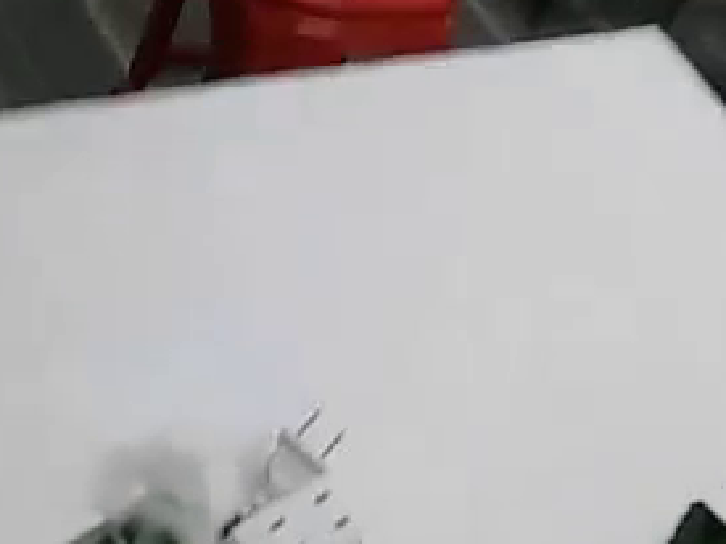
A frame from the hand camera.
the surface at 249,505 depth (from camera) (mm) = 412
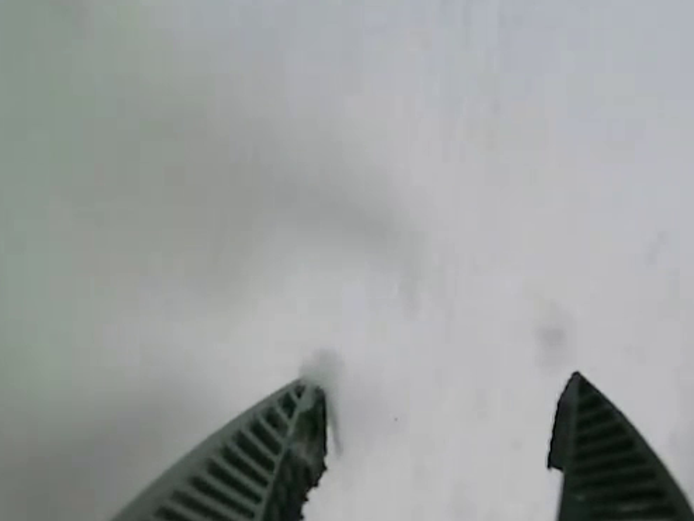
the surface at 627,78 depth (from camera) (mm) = 154
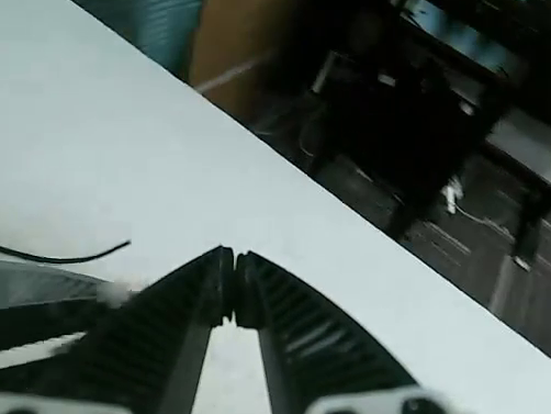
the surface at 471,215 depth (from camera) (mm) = 1923
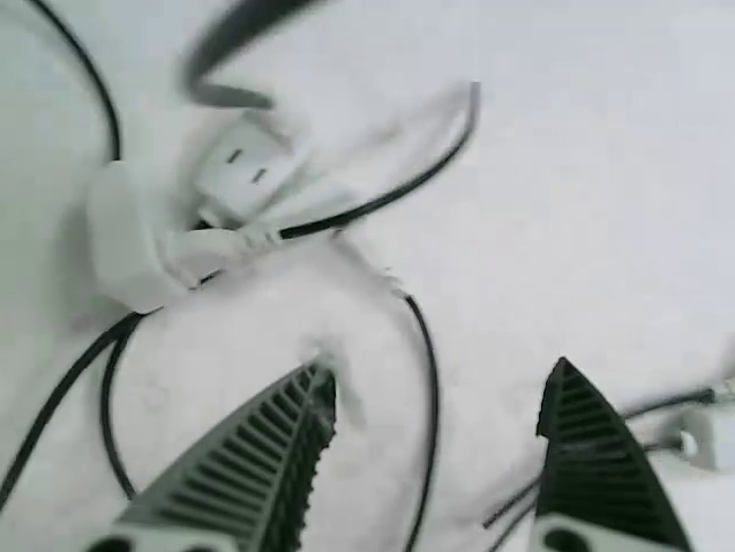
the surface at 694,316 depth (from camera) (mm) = 234
